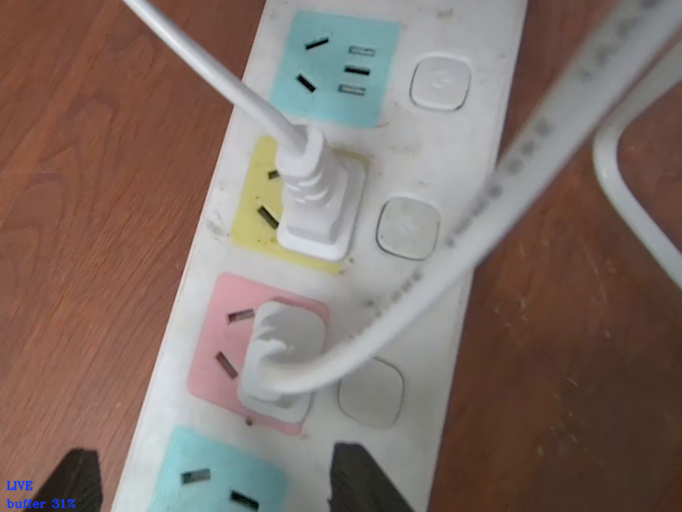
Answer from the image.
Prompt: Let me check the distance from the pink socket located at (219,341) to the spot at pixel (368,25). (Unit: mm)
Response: 97 millimeters

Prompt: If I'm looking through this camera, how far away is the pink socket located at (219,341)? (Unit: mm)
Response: 130 millimeters

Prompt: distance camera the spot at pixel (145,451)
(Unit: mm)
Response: 126 millimeters

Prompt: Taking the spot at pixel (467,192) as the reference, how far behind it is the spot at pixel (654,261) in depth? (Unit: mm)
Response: 27 millimeters

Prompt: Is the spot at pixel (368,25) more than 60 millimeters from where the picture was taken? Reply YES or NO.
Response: YES

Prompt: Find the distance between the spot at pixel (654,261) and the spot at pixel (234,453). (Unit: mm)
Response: 129 millimeters

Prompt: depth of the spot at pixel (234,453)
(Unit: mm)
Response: 125 millimeters

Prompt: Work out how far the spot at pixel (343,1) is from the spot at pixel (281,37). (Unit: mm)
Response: 21 millimeters

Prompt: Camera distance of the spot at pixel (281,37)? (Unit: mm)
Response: 145 millimeters

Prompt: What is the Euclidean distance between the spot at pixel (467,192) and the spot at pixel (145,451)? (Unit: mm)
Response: 107 millimeters

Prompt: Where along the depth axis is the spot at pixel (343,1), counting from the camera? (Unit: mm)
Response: 146 millimeters

